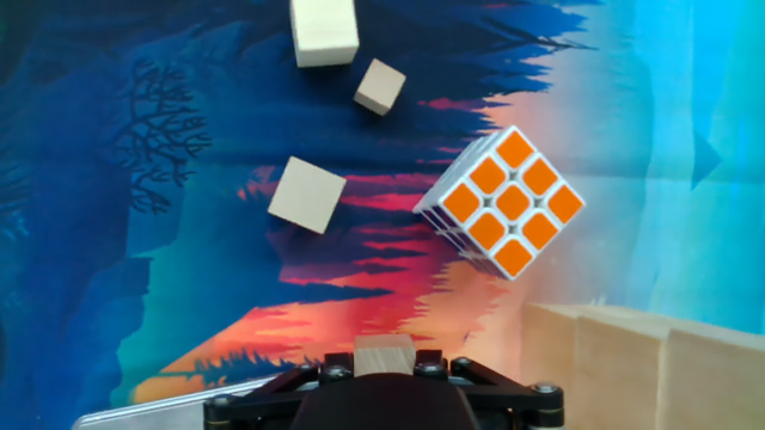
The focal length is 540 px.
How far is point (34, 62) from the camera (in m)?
0.27
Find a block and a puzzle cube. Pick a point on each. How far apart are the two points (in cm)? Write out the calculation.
Block: pixel (308, 189), depth ≈ 27.0 cm
Puzzle cube: pixel (500, 203), depth ≈ 26.2 cm
Offset across the image ≈ 9.4 cm
Depth offset = 27.0 − 26.2 = 0.8 cm
Distance = √(offset across the image² + depth offset²) = √(9.4² + 0.8²) = 9.4 cm
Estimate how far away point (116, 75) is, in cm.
28.1
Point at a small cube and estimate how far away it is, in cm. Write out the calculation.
Location: (384, 79)
Opposite edges: (369, 108), (390, 67)
Size in pixels = √((390 − 369)² + (108 − 67)²) = 46 px
Physical size ≈ 2.4 cm
Depth = focal length × physical size / size in pixels = 540 × 2.4 / 46 = 28.2 cm
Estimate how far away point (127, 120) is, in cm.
28.2
